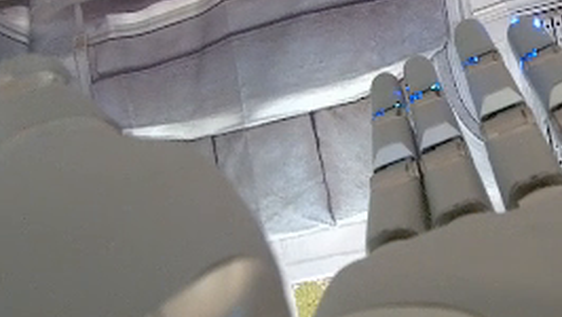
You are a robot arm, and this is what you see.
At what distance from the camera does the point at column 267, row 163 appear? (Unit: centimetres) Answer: Approx. 67.9 centimetres
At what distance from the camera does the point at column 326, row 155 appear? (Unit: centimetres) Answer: Approx. 64.4 centimetres
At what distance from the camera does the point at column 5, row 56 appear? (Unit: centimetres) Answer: Approx. 87.4 centimetres
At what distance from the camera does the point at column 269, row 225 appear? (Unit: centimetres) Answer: Approx. 68.7 centimetres
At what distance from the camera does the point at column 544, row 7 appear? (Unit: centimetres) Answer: Approx. 48.9 centimetres
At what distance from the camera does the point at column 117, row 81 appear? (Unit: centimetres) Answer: Approx. 80.4 centimetres
